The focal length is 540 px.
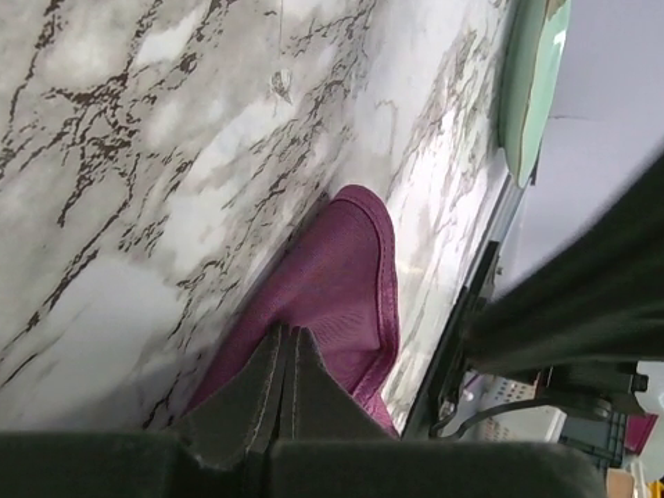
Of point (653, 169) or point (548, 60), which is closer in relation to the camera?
point (653, 169)

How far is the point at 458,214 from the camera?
36.8 centimetres

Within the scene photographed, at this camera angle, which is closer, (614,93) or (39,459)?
(39,459)

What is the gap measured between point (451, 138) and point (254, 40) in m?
0.200

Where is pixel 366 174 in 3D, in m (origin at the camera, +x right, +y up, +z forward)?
(0.012, 0.027, 0.197)

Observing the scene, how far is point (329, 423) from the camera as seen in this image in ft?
0.263

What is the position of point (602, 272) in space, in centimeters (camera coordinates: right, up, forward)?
(6.0, -0.5, 12.1)

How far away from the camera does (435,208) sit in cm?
30.7

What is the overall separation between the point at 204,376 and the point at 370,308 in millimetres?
74

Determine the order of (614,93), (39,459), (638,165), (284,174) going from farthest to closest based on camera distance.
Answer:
(638,165), (614,93), (284,174), (39,459)

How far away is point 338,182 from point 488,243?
1.274ft

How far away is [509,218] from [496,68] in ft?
0.952

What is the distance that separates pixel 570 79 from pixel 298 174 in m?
0.556

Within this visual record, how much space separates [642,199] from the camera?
11.7 cm

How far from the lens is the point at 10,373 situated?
80 mm

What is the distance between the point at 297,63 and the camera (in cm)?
13.7

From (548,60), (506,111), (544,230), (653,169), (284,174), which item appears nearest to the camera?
(653,169)

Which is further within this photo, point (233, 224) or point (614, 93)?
point (614, 93)

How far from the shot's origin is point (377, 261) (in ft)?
0.590

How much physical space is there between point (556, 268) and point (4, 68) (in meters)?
0.115

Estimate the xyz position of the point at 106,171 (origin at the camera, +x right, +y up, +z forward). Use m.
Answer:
(-0.037, 0.013, 0.089)

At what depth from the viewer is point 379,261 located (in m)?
0.179

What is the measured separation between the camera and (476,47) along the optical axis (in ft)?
1.009
